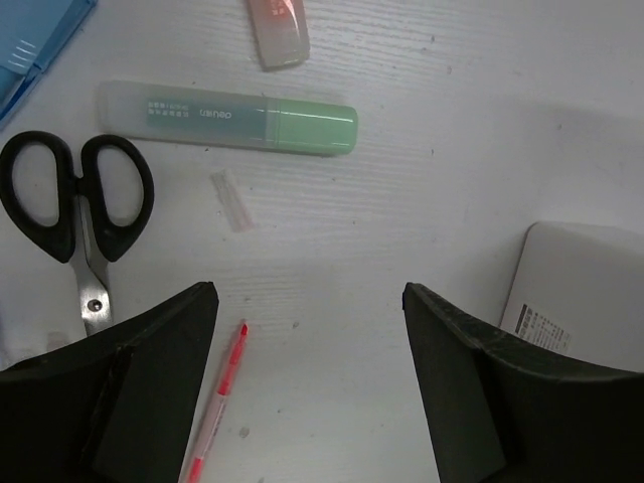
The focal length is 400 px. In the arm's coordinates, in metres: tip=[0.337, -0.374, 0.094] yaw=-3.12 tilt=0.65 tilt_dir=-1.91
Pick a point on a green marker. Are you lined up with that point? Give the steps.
Green marker: at (146, 111)
Spot straight below the gripper: (279, 238)
Gap right in the picture: about -0.059 m
Gap up in the picture: about 0.067 m
Picture right, in the arm's axes = (cos(yaw), sin(yaw)) = (cos(-3.12), sin(-3.12)) = (-1.000, -0.022)
Picture up, in the arm's axes = (-sin(yaw), cos(yaw)) = (0.022, -1.000)
Move = gap right * picture right + gap up * picture up = -0.059 * (-1.000, -0.022) + 0.067 * (0.022, -1.000) = (0.060, -0.066) m
New position = tip + move = (0.337, -0.374) + (0.060, -0.066) = (0.397, -0.440) m
Length of the move = sqrt(0.060^2 + (-0.066)^2) = 0.089 m
Lined up (within 0.02 m)? 0.089 >= 0.02, so no
